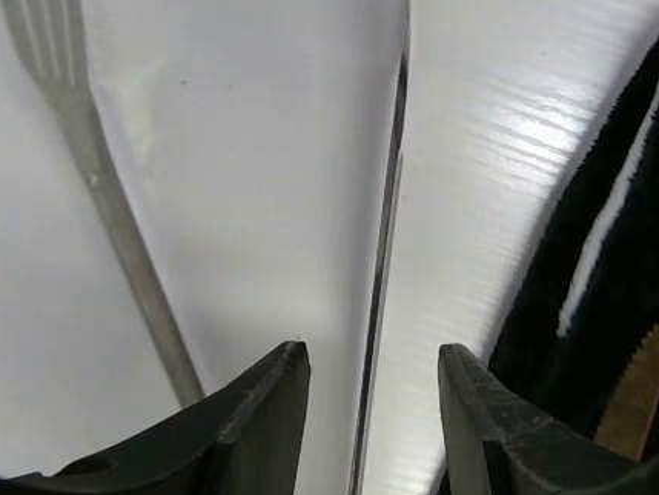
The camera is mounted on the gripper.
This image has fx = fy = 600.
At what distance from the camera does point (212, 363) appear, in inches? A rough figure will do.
8 inches.
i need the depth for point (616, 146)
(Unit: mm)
That's 185 millimeters.
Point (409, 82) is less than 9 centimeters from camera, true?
No.
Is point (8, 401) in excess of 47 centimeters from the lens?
No.
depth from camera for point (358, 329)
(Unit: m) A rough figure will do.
Maybe 0.21 meters.
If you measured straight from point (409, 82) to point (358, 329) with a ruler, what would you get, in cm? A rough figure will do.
~9 centimeters
